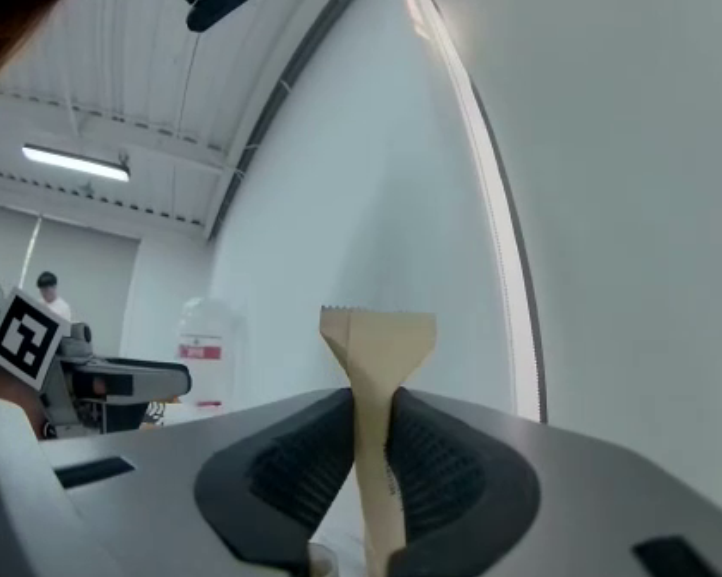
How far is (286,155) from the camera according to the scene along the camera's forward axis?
3.798ft

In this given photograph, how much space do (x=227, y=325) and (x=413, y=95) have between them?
127.3cm

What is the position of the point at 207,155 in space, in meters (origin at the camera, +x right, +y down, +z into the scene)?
(-1.672, -1.393, 2.328)

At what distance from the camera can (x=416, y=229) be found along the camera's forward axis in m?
0.386

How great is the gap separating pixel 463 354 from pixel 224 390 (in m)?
1.292

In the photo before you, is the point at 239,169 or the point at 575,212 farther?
the point at 239,169

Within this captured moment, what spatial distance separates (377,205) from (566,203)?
33.6 cm

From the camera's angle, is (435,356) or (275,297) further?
(275,297)

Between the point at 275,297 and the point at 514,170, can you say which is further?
the point at 275,297

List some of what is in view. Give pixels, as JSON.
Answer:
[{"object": "tan paper-wrapped toothbrush", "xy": [370, 404]}]

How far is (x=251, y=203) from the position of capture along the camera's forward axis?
1674 millimetres

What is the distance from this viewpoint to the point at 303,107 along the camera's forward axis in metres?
1.123

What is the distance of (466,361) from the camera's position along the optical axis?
0.292m

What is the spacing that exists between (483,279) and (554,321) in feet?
0.557

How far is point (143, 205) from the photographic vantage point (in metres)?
3.469

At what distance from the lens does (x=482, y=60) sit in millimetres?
482

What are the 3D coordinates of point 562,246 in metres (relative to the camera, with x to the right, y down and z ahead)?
(0.320, -0.060, 0.342)

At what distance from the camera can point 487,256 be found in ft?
0.966
